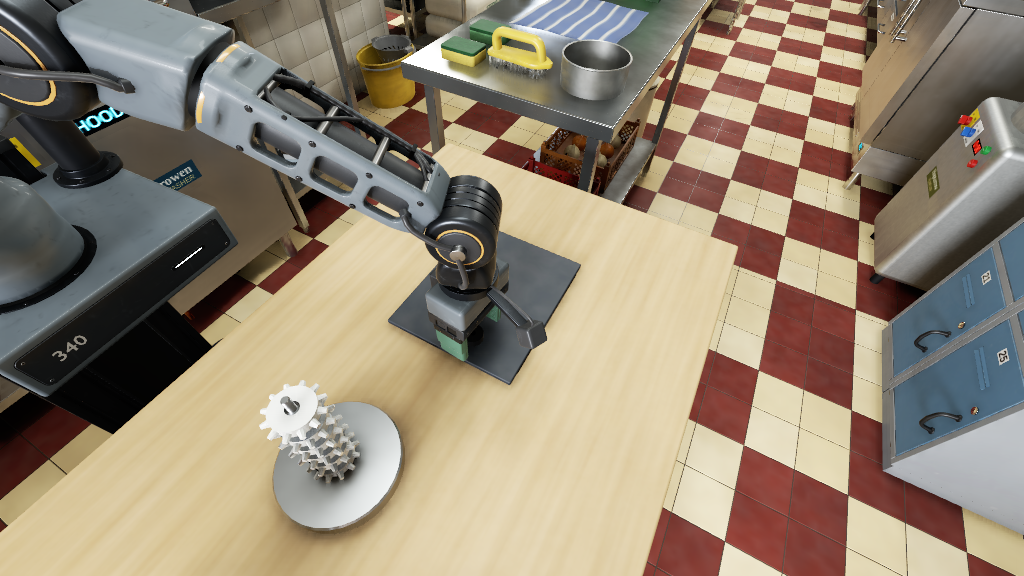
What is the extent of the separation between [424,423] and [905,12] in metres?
2.83

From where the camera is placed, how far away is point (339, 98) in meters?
2.53

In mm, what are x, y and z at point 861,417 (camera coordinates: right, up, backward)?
(1176, -436, -1443)

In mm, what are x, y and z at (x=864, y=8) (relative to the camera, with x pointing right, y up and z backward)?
(3075, 2438, -3742)

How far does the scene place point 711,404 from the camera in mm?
1453

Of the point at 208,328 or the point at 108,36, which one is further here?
the point at 208,328

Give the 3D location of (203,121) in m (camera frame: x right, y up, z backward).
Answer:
(-0.233, 0.126, -0.324)

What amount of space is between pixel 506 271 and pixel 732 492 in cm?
119.6

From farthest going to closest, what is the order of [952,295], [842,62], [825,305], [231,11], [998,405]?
1. [842,62]
2. [825,305]
3. [952,295]
4. [231,11]
5. [998,405]

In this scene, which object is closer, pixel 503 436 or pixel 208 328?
pixel 503 436

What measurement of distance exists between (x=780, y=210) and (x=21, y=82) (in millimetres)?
2454

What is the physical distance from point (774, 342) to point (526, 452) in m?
1.48

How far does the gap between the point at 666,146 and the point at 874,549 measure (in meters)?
1.95

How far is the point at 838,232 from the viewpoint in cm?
201.2

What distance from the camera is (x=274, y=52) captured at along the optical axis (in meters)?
2.08

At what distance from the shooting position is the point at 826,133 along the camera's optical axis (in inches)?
100.48

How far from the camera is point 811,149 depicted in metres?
2.44

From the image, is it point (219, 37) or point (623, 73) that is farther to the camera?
point (623, 73)

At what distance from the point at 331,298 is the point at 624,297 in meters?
0.44

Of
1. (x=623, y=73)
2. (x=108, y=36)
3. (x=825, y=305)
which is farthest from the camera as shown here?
(x=825, y=305)

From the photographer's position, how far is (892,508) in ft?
4.16

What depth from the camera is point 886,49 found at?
2.22 metres

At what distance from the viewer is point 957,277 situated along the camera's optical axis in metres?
1.37
